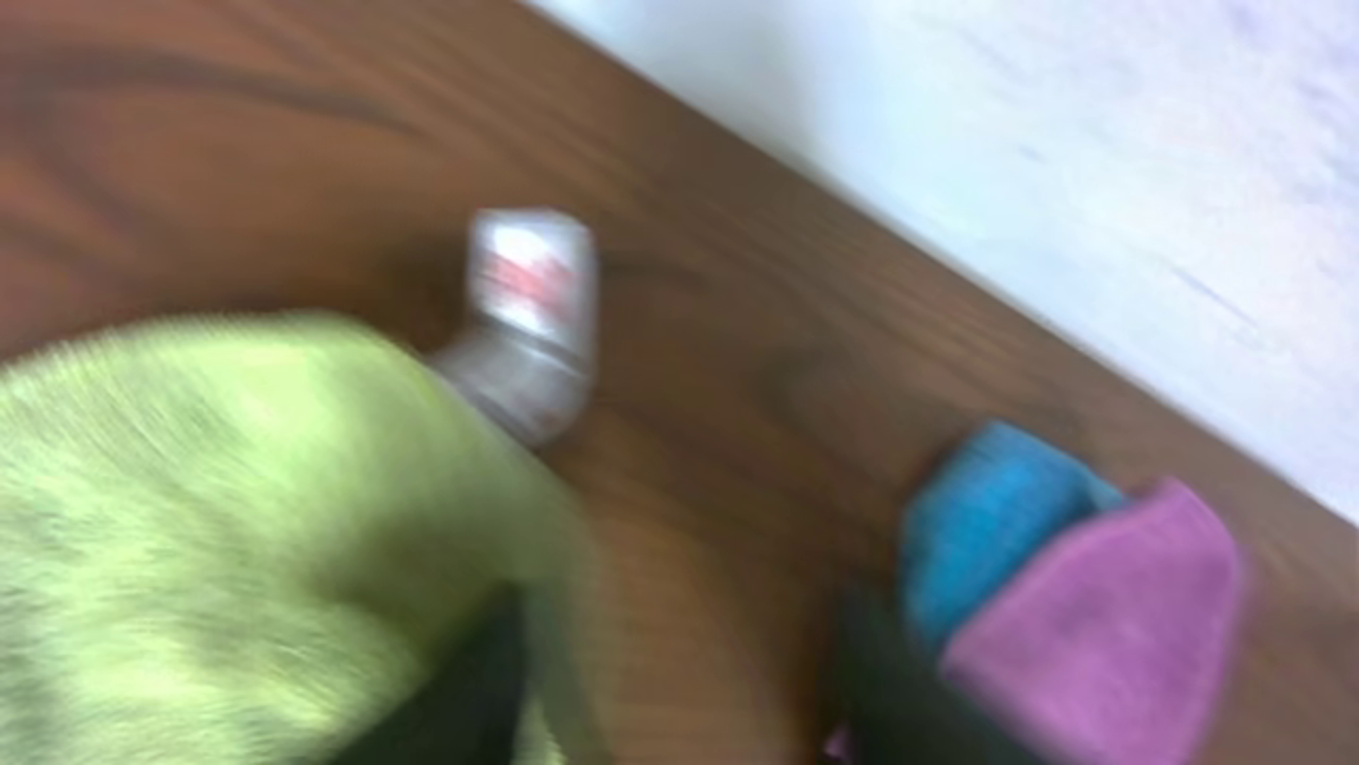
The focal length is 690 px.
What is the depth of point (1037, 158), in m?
0.284
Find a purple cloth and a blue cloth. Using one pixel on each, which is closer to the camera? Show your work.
Purple cloth: at (1092, 655), depth ~ 25.4 cm
Blue cloth: at (1011, 489), depth ~ 28.5 cm
Depths: 25.4 < 28.5
Answer: purple cloth
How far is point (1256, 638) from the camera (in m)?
0.443
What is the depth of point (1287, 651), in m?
0.461
